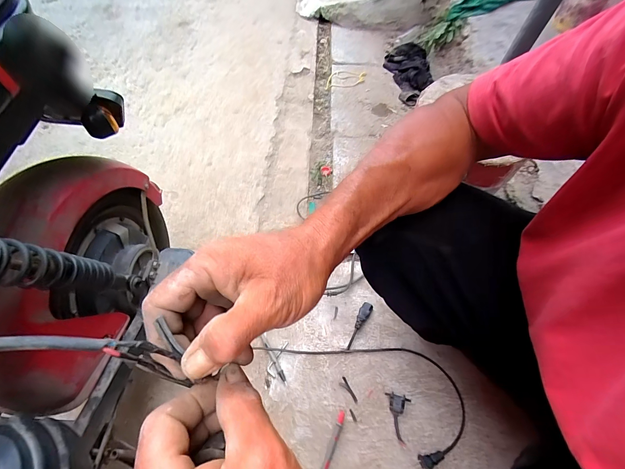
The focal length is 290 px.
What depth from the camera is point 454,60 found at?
54.11 inches

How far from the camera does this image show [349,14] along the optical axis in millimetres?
1699

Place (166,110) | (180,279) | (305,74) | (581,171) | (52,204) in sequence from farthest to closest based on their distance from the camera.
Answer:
(305,74)
(166,110)
(52,204)
(581,171)
(180,279)

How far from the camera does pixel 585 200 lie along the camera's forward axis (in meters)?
0.228

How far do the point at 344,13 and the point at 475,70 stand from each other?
3.147 feet

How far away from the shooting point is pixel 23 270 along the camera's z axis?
26.8 centimetres

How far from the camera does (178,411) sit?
158 mm

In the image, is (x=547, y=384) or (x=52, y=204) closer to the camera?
(x=547, y=384)

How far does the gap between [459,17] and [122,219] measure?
1.754 meters

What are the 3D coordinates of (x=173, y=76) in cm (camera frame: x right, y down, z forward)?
(-61.6, -69.8, 125.8)

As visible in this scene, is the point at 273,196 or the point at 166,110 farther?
the point at 166,110

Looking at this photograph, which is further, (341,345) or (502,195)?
(502,195)

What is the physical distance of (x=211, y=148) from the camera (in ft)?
3.400

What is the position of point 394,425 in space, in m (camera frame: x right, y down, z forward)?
(0.149, 0.350, 0.523)

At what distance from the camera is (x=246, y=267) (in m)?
0.174

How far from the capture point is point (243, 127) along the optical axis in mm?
1090

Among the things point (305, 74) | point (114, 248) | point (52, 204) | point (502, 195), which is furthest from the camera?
point (305, 74)

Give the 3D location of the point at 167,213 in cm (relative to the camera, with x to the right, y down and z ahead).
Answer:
(-44.7, -6.4, 87.8)

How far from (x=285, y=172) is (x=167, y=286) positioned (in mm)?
875

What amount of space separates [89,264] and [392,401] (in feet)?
1.743

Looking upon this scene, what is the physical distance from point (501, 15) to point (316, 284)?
1779 millimetres

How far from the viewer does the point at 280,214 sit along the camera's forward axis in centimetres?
90.5

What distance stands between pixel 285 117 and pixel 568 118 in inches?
42.46
